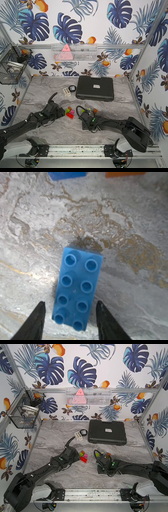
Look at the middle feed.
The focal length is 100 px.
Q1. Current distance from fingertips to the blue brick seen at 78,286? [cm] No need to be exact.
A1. I estimate 3 centimetres.

